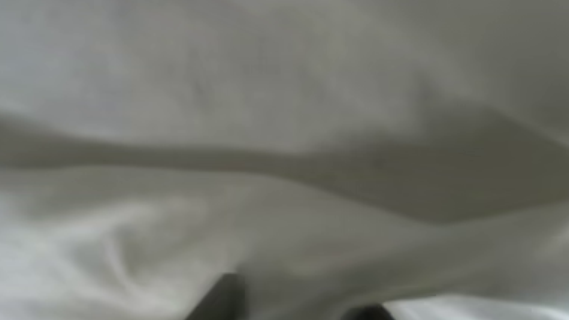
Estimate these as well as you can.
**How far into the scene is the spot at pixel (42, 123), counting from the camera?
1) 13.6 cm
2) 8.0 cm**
1) 13.6 cm

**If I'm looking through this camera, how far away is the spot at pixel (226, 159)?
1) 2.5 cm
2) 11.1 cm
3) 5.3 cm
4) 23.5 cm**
2) 11.1 cm

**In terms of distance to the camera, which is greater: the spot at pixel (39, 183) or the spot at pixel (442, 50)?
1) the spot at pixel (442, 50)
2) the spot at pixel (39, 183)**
2) the spot at pixel (39, 183)

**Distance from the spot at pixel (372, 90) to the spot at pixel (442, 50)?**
1.4 cm

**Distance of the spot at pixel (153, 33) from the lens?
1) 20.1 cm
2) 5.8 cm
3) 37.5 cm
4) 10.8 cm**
4) 10.8 cm

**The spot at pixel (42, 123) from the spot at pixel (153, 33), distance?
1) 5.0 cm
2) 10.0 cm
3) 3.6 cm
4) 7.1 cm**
1) 5.0 cm

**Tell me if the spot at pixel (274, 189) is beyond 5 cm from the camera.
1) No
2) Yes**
2) Yes

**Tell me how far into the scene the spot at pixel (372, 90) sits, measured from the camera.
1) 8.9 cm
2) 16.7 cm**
1) 8.9 cm

